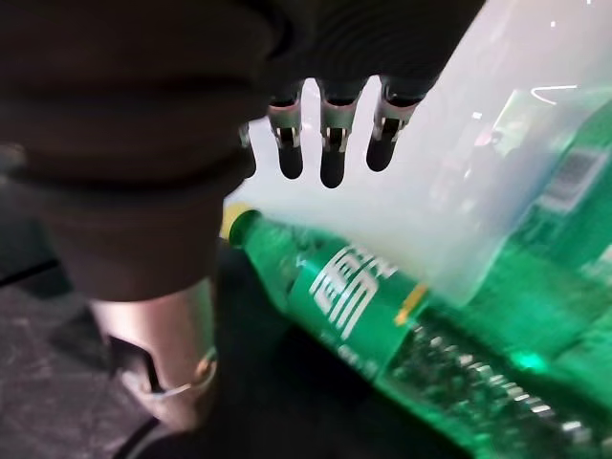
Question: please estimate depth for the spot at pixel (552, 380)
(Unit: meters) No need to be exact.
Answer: 0.12 meters

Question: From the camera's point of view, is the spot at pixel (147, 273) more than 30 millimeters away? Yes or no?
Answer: yes

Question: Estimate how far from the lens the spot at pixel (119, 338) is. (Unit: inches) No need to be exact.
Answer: 3 inches

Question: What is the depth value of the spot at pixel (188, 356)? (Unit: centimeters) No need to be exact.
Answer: 8 centimeters

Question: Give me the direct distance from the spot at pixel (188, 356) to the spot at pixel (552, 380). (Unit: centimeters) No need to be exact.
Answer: 14 centimeters

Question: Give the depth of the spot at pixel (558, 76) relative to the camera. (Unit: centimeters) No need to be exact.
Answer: 18 centimeters

